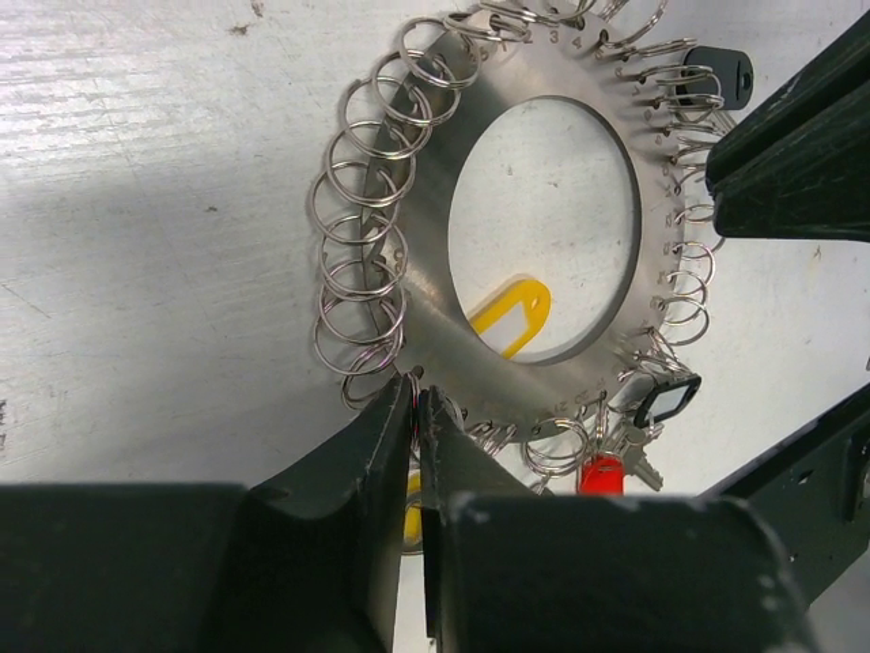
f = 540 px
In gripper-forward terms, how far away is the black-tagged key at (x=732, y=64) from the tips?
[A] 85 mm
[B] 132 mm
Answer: B
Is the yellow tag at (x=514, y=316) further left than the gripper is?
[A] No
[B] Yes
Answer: A
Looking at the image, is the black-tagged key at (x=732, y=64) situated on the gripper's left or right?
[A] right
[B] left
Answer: A
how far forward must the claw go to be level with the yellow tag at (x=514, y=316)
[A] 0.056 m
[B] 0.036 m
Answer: B
